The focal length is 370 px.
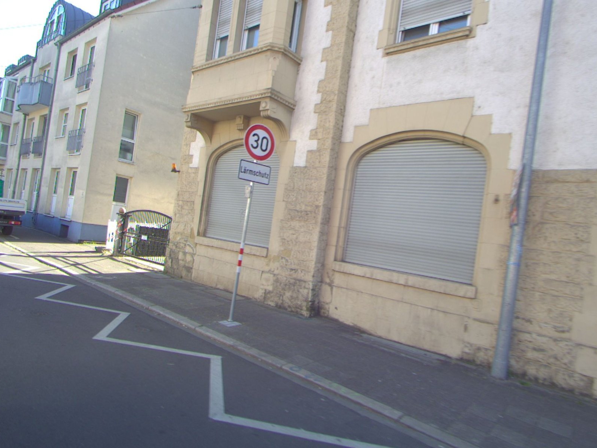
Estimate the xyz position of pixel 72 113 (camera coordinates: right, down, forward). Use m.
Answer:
(-10.15, -4.76, 17.32)

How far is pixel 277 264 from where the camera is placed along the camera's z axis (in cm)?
778

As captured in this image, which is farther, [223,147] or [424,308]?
[223,147]

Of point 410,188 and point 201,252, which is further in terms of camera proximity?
point 201,252

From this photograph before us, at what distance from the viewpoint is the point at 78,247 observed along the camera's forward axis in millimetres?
14520

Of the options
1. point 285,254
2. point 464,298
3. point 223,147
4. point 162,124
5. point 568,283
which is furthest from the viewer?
point 162,124

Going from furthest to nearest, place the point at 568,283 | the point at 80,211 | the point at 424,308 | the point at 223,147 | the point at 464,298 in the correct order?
1. the point at 80,211
2. the point at 223,147
3. the point at 424,308
4. the point at 464,298
5. the point at 568,283

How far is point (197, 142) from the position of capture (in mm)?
10216

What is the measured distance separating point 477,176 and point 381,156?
1828mm

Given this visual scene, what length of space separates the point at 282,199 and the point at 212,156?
296 centimetres

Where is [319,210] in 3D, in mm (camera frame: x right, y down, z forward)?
(427, -248, 7194)

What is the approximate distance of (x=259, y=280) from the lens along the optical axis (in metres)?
8.04

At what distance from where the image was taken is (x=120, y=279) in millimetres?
9364

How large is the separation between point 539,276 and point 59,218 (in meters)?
18.5

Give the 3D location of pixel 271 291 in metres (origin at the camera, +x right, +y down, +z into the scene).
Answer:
(-0.55, 1.36, 7.76)

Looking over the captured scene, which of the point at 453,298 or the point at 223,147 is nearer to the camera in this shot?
the point at 453,298

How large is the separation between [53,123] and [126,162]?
5.46 meters

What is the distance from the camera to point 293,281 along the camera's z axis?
24.3 feet

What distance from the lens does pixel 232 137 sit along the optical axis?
9232 mm

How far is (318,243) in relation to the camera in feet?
23.5

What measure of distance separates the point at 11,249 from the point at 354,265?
1149 cm

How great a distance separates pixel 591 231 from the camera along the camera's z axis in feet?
15.1

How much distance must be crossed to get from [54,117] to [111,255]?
1019 cm
